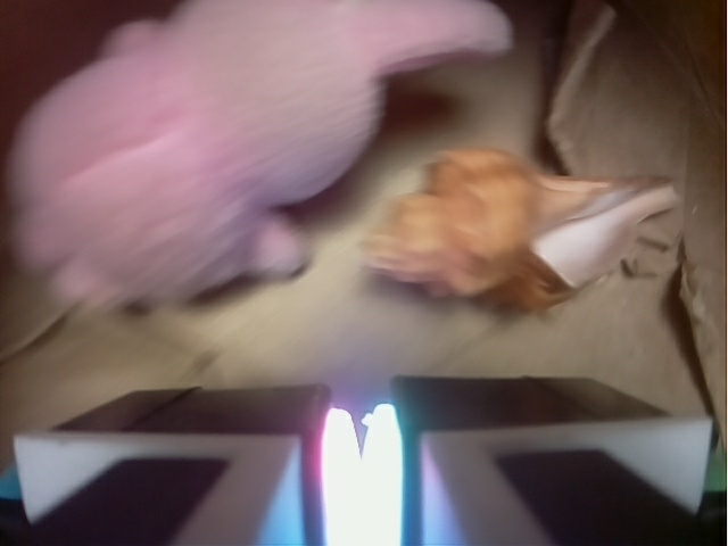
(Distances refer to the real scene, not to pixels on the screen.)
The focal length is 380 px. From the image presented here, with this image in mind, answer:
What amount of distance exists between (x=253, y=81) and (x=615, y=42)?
0.10m

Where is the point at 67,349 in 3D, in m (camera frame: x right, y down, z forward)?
(-0.067, 0.017, 0.087)

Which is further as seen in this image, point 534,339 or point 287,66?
point 534,339

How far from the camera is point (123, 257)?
0.221 feet

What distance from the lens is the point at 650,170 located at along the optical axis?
0.09 meters

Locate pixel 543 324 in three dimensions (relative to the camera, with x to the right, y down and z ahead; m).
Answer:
(0.048, 0.011, 0.090)

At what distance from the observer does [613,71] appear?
0.312ft

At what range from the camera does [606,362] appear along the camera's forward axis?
0.291 feet

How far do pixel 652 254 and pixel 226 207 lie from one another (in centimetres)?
10.3

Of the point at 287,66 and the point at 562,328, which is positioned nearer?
the point at 287,66

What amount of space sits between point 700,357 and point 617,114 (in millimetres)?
67

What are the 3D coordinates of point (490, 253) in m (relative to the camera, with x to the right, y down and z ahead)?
(0.029, -0.005, 0.074)

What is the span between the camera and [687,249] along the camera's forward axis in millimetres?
91

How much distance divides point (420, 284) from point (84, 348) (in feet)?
0.27

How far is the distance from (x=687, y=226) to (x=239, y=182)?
113 millimetres

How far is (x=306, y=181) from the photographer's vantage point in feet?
0.23

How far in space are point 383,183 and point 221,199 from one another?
0.04 m

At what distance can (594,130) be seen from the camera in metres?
0.09

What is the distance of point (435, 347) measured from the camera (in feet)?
0.29

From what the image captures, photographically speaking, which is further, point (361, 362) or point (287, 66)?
point (361, 362)

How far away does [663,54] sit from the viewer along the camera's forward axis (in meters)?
0.09
